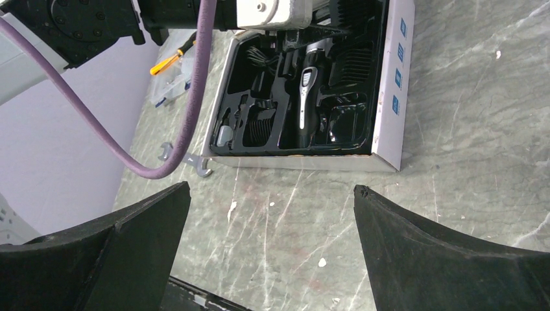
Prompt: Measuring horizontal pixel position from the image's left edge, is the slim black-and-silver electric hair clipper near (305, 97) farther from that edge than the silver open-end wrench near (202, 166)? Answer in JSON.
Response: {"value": "yes"}

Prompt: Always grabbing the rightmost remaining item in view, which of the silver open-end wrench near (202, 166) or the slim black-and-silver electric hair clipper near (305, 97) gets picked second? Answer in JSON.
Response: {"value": "the silver open-end wrench"}

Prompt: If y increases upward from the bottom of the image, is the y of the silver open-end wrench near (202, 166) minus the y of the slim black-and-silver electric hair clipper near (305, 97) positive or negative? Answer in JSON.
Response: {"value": "negative"}

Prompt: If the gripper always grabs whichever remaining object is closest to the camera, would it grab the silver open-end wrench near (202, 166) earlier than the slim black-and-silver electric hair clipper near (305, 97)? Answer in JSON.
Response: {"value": "no"}

